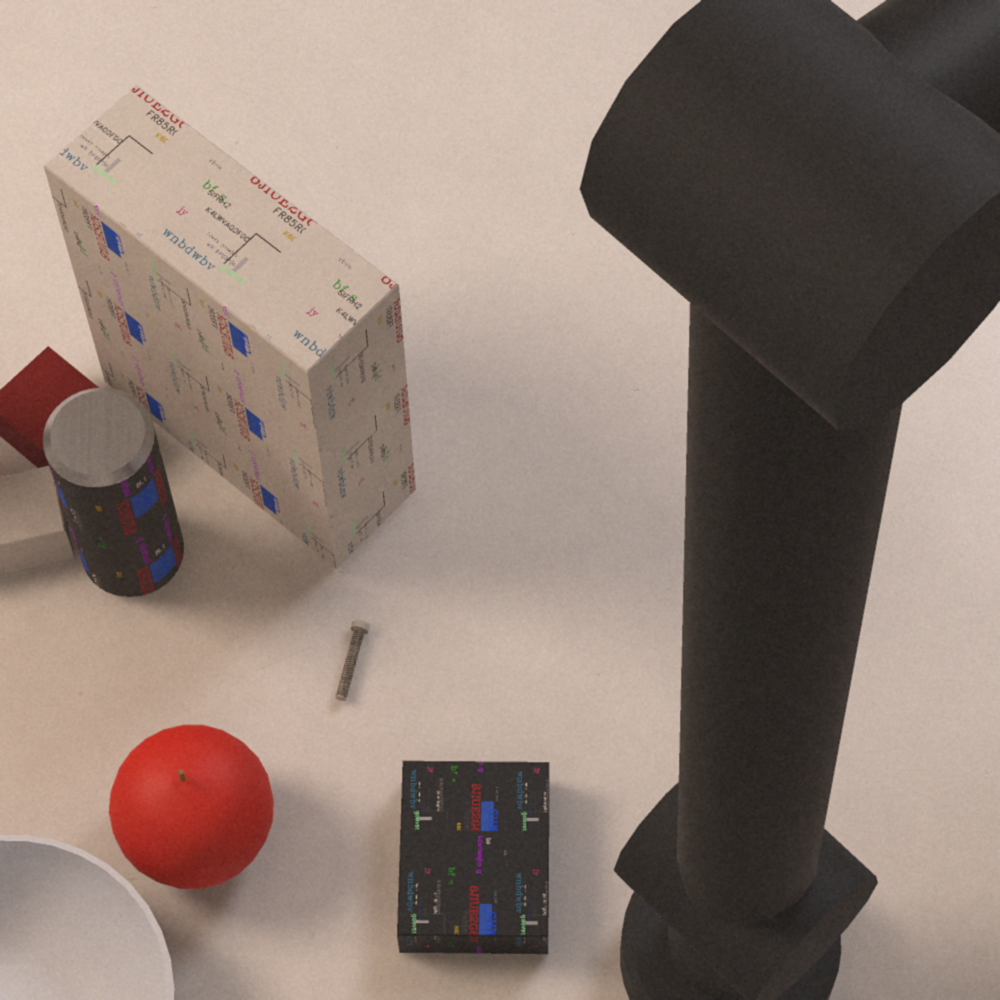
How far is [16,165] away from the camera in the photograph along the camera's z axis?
1.53 m

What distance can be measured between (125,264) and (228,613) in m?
0.20

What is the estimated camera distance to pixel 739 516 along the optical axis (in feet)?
2.58

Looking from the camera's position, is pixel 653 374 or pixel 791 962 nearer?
pixel 791 962

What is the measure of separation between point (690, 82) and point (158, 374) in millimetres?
772

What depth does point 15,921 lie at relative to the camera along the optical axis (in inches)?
51.94

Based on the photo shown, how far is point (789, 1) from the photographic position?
0.66 metres

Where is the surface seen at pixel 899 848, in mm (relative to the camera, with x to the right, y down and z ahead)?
(196, 171, 1342)

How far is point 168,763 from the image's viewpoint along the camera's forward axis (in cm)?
128.9

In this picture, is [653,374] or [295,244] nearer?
[295,244]

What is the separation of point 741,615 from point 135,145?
53.4cm

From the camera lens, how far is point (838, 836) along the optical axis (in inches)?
52.94

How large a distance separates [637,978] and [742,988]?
0.356 feet

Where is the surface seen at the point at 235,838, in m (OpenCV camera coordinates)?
(-0.124, 0.159, 1.288)

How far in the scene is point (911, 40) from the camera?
667 mm

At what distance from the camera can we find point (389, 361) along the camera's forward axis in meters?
1.29

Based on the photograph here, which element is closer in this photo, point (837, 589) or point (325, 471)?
point (837, 589)
